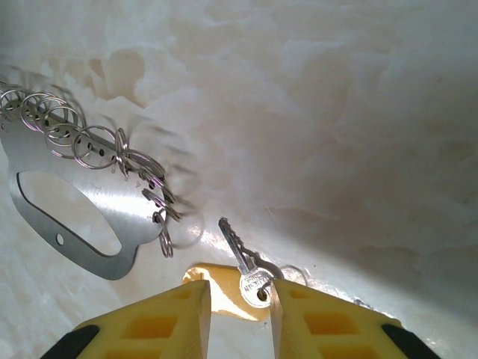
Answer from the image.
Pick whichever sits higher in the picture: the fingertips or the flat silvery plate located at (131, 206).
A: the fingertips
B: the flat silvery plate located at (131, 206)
B

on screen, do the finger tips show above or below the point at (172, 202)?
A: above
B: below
B

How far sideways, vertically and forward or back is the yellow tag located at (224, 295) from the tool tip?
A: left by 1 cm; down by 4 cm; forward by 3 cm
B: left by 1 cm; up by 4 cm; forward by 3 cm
A

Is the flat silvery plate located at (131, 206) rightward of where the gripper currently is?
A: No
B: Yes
A

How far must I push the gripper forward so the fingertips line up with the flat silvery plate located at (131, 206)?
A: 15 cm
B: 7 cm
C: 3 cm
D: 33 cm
B

